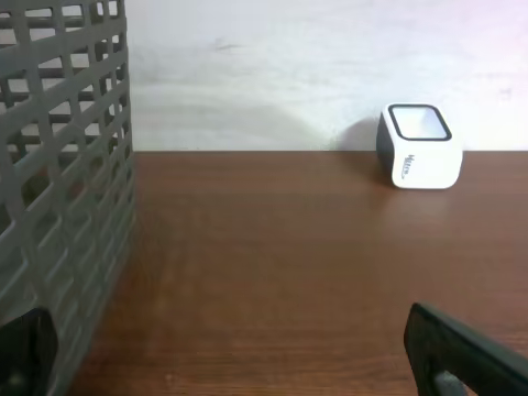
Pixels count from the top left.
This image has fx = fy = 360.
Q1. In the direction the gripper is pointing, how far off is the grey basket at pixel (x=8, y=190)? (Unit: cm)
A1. 6.6 centimetres

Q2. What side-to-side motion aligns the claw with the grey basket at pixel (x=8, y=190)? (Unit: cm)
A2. left 9.5 centimetres

